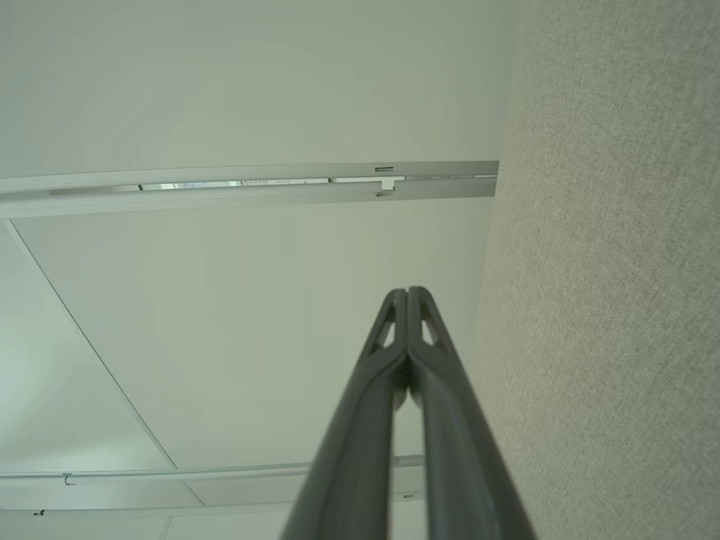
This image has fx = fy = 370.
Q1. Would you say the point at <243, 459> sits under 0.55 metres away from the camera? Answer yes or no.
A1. no

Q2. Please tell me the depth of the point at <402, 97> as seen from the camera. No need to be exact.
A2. approximately 0.63 metres

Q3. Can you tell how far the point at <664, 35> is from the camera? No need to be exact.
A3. approximately 0.15 metres

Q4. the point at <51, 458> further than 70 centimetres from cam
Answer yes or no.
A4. yes

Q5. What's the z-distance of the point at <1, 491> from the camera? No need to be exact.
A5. approximately 1.30 metres

